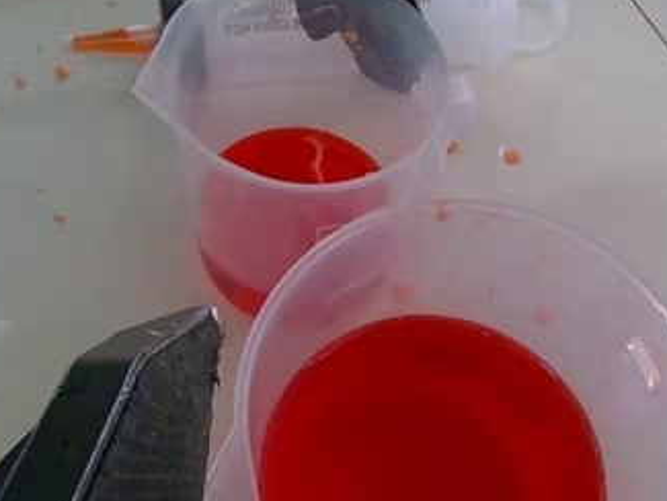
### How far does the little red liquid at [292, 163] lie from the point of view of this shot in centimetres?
26.3

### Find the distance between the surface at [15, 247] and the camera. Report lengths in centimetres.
27.4

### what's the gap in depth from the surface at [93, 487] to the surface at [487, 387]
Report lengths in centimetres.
14.7

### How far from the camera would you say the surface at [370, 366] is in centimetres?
20.9

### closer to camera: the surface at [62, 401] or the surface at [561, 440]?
surface at [62, 401]

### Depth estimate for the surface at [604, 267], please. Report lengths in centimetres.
18.0

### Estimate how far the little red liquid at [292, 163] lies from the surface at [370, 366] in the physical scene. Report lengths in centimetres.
8.2

